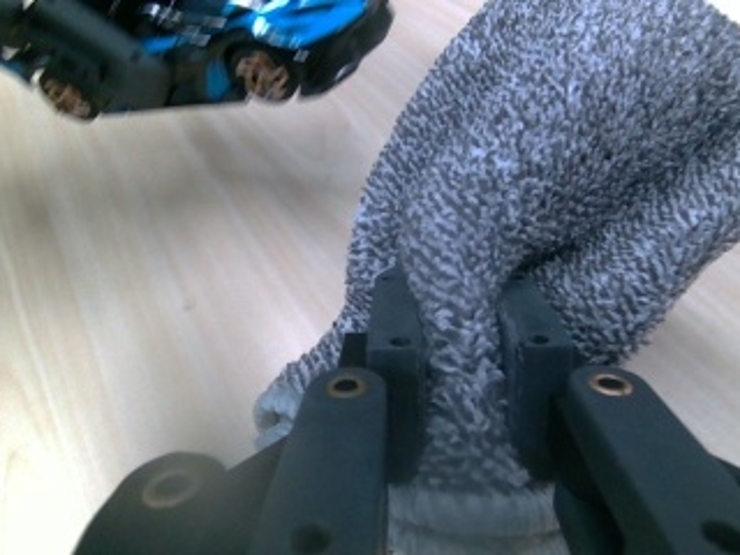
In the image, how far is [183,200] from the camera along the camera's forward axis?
0.842 ft

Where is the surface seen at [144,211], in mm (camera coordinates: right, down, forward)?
(-112, -33, 258)

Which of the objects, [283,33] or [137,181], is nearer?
[283,33]

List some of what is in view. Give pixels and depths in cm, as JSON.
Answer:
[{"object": "cloth", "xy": [590, 174], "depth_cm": 8.8}, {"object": "car", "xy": [253, 47], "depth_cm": 15.8}]

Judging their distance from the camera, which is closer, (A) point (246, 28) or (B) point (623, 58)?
(B) point (623, 58)

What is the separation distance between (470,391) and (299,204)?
0.562 ft

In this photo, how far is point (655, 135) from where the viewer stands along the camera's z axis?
3.43 inches

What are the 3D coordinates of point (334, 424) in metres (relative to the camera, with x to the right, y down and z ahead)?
(-0.004, 0.018, 0.063)

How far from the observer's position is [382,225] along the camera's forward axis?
0.360 feet

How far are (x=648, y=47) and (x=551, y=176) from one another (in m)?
0.028

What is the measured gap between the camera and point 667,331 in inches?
6.65

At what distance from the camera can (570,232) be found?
3.66 inches

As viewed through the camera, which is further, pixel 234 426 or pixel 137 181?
pixel 137 181

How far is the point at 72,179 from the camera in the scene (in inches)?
11.19

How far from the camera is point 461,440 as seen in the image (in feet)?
0.271

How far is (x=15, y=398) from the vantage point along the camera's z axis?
0.212m

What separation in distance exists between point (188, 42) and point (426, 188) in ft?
0.377

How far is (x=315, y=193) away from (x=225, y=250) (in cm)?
4.9
